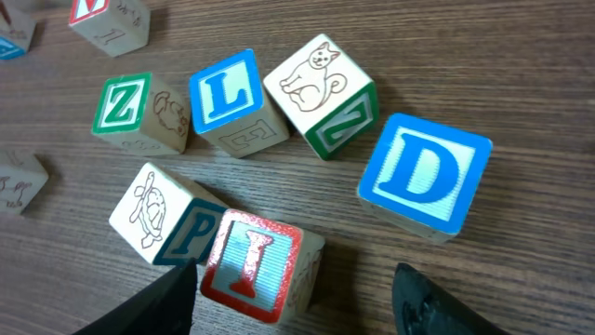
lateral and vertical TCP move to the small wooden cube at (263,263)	Left 1.0 cm and up 0.4 cm.
